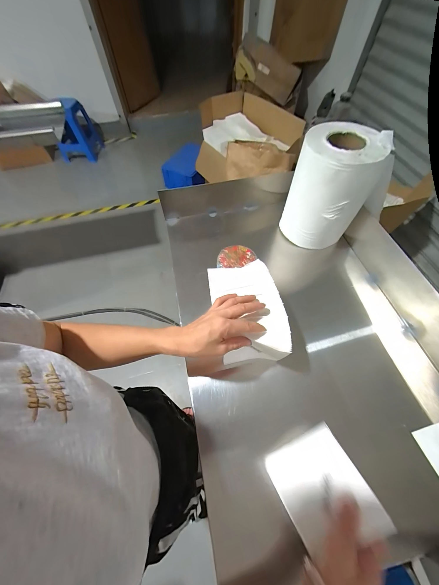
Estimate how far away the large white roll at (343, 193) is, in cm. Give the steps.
Edges: (356, 123), (319, 250)
Real size ~ 32.7 cm
Size in the image = sqrt((356 - 319)**2 + (250 - 123)**2) = 132 px
Focal length ~ 220 px
Depth = focal length * real size / size in the image = 220 * 32.7 / 132 = 54.5 cm
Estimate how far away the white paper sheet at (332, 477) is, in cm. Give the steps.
Edges: (305, 432), (370, 541)
Real size ~ 18.6 cm
Size in the image = sqrt((370 - 305)**2 + (541 - 432)**2) = 127 px
Depth = focal length * real size / size in the image = 220 * 18.6 / 127 = 32.2 cm
